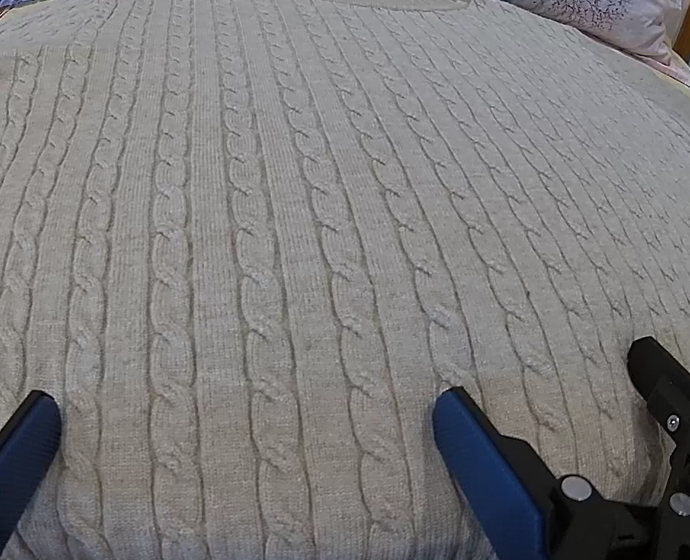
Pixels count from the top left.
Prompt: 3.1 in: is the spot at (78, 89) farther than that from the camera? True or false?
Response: true

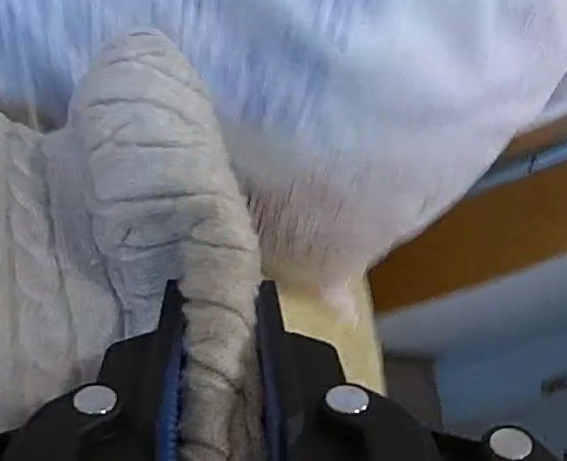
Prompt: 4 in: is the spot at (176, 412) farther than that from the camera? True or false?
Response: false

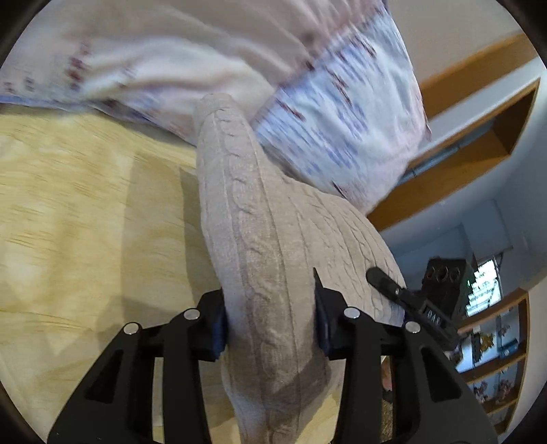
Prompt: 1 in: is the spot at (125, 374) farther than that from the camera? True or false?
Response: true

